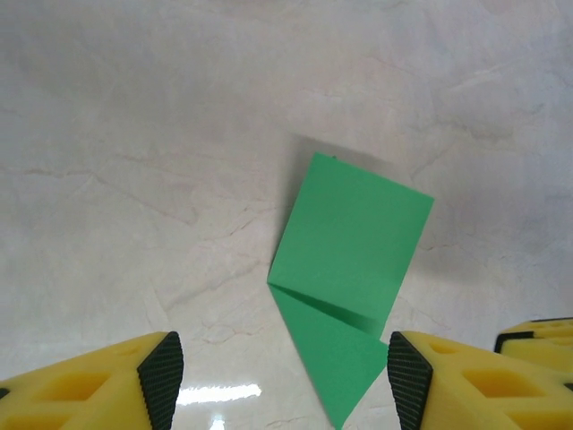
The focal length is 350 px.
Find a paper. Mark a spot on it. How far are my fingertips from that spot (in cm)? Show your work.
Where the fingertips would meet: pixel (284, 349), depth ≈ 9.3 cm
Paper: pixel (353, 232), depth ≈ 24.3 cm
Ahead = object depth - fingertip depth = 24.3 - 9.3 = 15.0 cm
Right of the fingertips ≈ 4.9 cm
Down from the fingertips ≈ -2.4 cm
Total distance = sqrt(ahead^2 + right^2 + down^2) = sqrt(15.0^2 + 4.9^2 + (-2.4)^2) = 16.0 cm
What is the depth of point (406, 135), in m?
0.313
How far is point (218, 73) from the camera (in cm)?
21.8
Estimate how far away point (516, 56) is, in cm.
42.3
